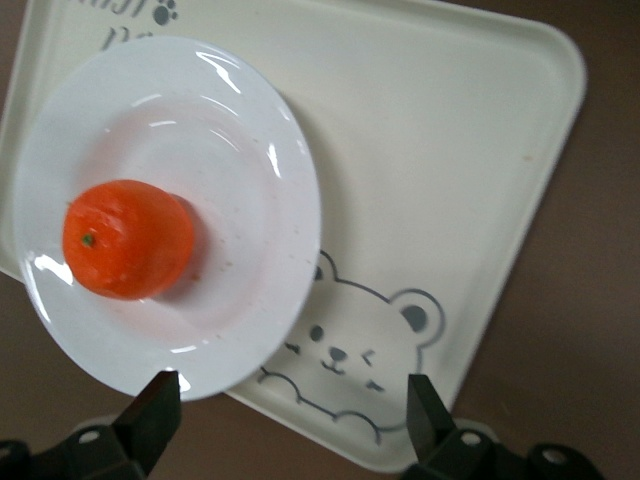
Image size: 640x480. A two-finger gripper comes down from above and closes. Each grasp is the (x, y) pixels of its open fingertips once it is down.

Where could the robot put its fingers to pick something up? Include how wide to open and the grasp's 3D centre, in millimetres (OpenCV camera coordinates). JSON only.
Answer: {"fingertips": [[127, 310], [136, 167]], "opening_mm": 89, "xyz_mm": [-118, -1, 239]}

